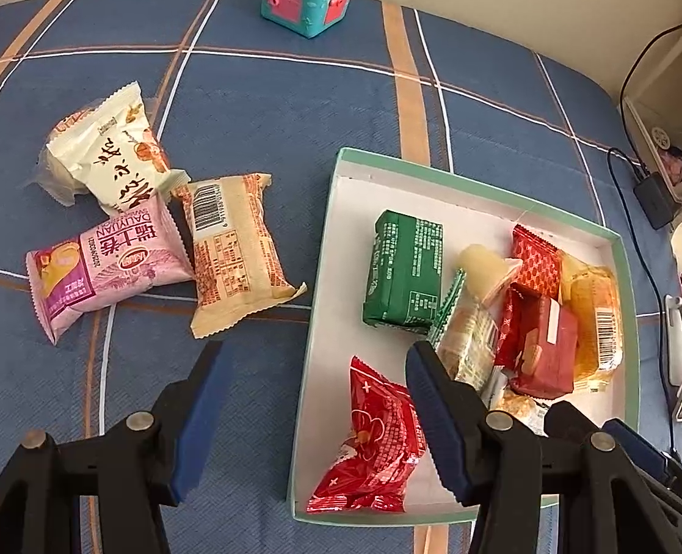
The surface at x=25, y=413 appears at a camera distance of 16.3cm.
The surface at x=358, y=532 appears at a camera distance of 19.3cm.
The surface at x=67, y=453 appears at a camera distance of 6.6cm.
